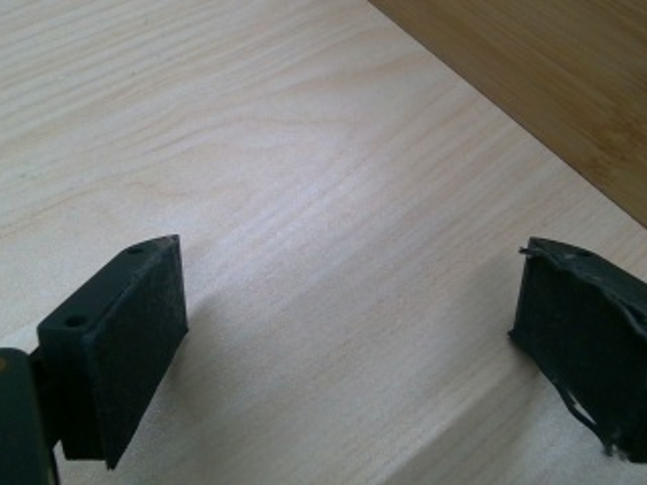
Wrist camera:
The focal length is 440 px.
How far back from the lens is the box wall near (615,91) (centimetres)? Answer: 10.4cm.
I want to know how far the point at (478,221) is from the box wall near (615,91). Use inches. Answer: 1.7in.
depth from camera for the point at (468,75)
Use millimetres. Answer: 139mm.
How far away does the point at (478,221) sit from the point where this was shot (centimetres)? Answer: 11.7cm.
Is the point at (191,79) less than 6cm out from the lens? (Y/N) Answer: N.
